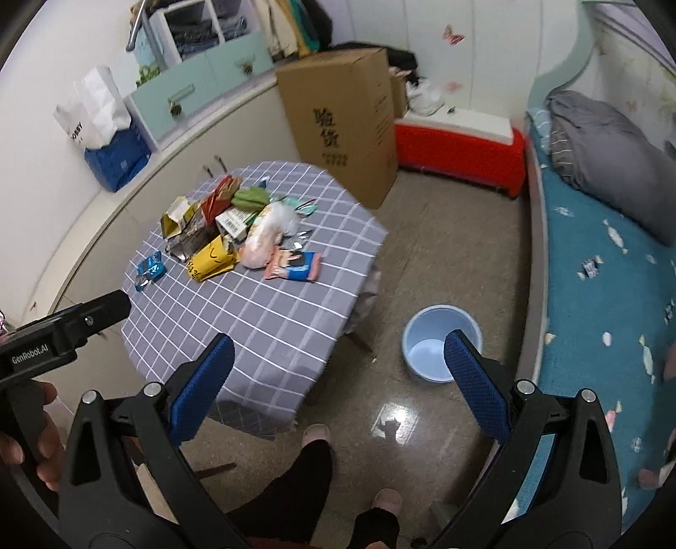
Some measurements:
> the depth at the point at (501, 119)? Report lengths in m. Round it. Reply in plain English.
From where the picture was taken, the point at (501, 119) is about 1.19 meters away.
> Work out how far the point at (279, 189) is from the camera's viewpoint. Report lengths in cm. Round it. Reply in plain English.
From where the picture was taken, the point at (279, 189) is about 54 centimeters away.
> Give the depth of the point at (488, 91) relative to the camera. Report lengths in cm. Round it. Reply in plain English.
Measured from the camera, the point at (488, 91) is 114 centimeters away.
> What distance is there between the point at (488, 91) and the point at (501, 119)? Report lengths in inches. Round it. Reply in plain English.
The point at (488, 91) and the point at (501, 119) are 7 inches apart.
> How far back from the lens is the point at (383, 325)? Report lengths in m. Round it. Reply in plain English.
The point at (383, 325) sits 1.05 meters from the camera.
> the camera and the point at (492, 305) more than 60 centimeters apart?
yes
